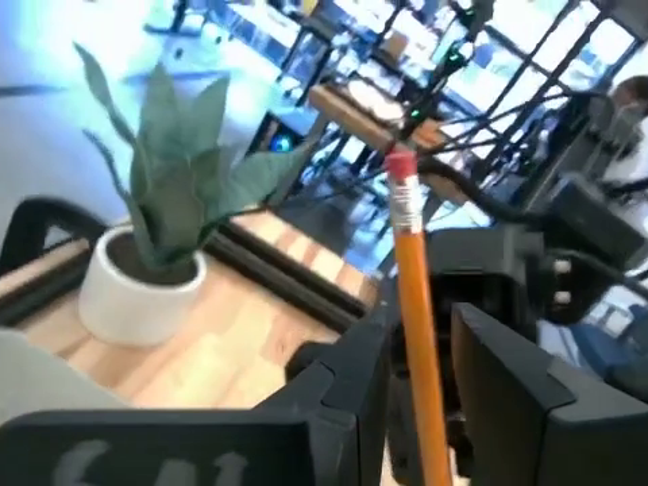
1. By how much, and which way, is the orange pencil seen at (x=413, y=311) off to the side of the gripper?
Left: 0.1 centimetres
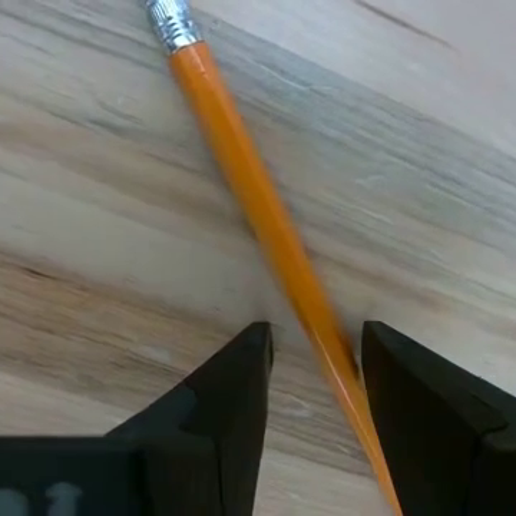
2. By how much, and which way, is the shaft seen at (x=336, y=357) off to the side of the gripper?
Right: 0.5 centimetres
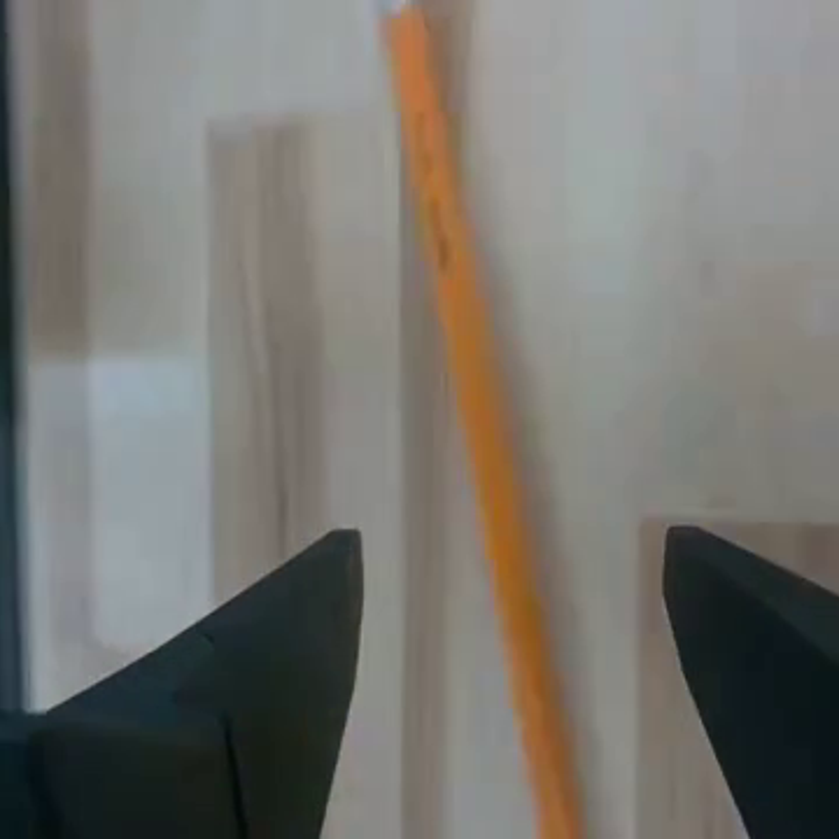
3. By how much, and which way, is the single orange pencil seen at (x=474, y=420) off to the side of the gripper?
Left: 0.5 centimetres
